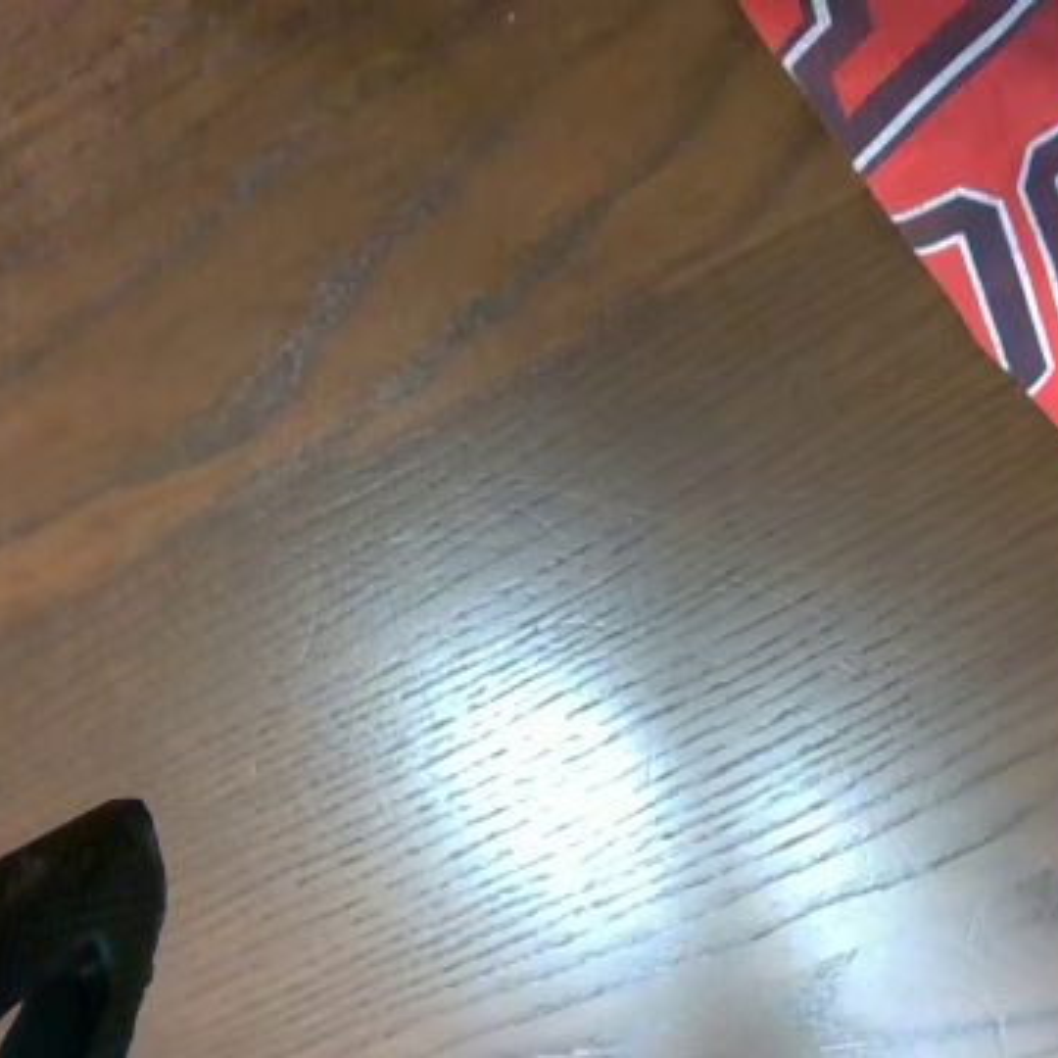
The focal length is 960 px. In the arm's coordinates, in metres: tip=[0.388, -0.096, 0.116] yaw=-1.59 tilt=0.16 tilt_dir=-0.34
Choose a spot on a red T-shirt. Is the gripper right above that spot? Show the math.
Red T-shirt: at (947, 83)
Where the gripper would land: (598, 524)
Gap right in the picture ≈ 0.066 m
Gap up in the picture ≈ 0.090 m
Picture right, in the arm's axes = (cos(yaw), sin(yaw)) = (cos(-1.59), sin(-1.59)) = (-0.019, -1.000)
Picture up, in the arm's axes = (-sin(yaw), cos(yaw)) = (1.000, -0.019)
Move = gap right × picture right + gap up × picture up = 0.066 × (-0.019, -1.000) + 0.090 × (1.000, -0.019) = (0.089, -0.068) m
New position = tip + move = (0.388, -0.096) + (0.089, -0.068) = (0.477, -0.164) m
Length of the move = √(0.089² + (-0.068)²) = 0.112 m
Lined up (within 0.02 m)? 0.112 ≥ 0.02, so no
